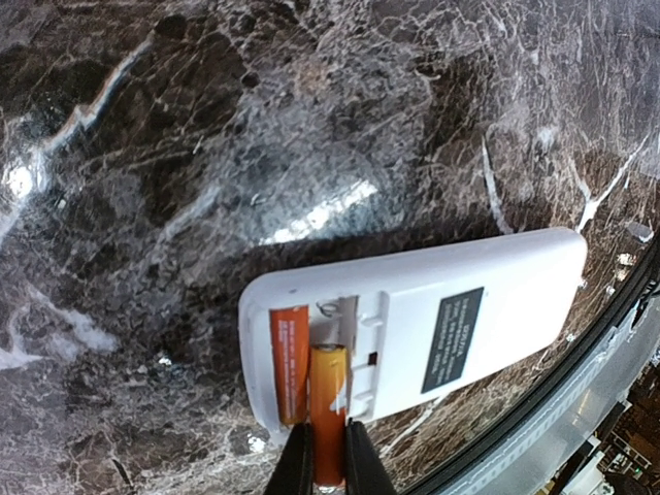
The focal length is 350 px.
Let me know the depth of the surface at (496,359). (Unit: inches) 4.5 in
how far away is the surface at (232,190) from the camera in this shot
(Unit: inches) 3.0 in
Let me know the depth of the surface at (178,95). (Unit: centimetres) 6.4 cm
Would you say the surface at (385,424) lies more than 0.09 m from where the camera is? Yes
